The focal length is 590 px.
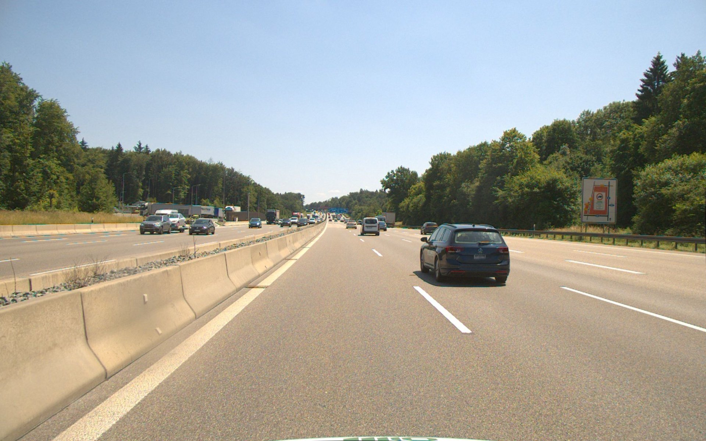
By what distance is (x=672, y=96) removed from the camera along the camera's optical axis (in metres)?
64.1

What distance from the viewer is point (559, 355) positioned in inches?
272

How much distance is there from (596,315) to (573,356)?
3.41 metres

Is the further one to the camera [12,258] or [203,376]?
[12,258]

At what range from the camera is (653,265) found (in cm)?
2120

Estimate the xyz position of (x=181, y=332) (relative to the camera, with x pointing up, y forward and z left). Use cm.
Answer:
(-149, 801, 240)

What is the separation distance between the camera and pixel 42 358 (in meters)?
4.75

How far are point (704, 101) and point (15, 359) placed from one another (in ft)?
208

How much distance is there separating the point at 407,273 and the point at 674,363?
1140cm

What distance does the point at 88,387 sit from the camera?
5.16 metres

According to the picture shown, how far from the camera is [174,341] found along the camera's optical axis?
7548 mm

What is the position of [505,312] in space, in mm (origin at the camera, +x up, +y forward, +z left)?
(-1565, 10197, -2516)

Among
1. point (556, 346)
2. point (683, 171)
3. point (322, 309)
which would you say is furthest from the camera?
point (683, 171)

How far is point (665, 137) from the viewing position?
191 feet

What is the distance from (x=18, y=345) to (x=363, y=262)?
696 inches

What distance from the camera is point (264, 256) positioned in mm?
18551

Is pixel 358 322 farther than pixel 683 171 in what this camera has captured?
No

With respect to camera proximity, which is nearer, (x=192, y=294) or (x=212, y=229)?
(x=192, y=294)

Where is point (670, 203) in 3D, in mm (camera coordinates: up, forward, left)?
(1000, 45123, -23699)

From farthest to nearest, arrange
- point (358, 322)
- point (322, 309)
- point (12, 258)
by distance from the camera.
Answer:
1. point (12, 258)
2. point (322, 309)
3. point (358, 322)

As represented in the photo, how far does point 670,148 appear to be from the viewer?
57981mm

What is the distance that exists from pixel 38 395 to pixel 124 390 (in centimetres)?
108

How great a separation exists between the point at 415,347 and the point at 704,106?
59050 mm
